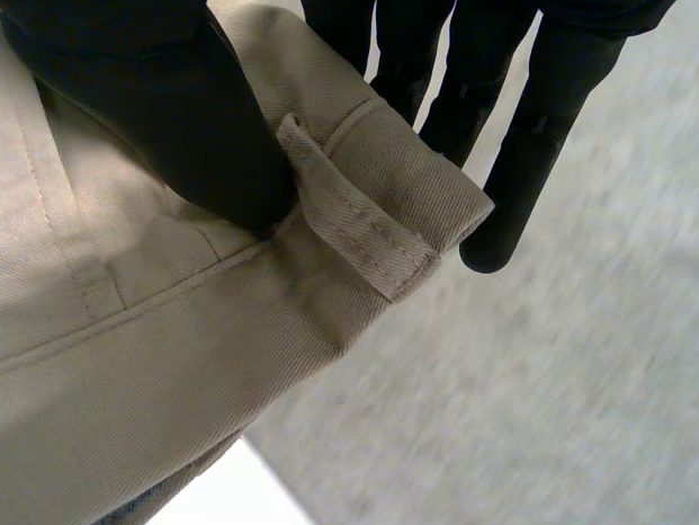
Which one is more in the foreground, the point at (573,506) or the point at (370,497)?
The point at (573,506).

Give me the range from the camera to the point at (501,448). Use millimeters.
About 543 mm.

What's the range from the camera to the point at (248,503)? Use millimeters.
About 560 mm.

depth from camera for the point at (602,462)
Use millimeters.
About 499 mm.

